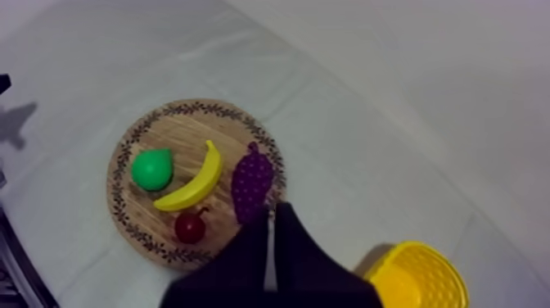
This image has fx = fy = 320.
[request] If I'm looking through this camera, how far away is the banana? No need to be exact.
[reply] 48 centimeters
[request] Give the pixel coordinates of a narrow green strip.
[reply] not in the image
